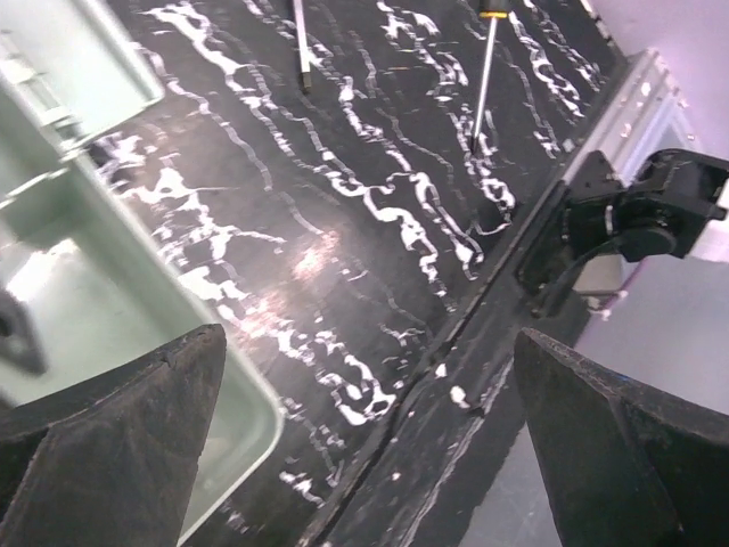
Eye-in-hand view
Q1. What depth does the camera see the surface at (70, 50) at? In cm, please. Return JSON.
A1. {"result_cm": 22.7}

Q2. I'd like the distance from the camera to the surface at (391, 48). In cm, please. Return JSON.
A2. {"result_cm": 43.0}

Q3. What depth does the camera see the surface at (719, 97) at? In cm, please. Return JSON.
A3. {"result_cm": 61.8}

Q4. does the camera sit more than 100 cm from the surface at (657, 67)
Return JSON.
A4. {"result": false}

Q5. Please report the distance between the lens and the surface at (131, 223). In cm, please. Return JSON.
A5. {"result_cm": 22.2}

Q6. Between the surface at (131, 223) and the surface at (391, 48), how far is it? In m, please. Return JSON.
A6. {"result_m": 0.300}

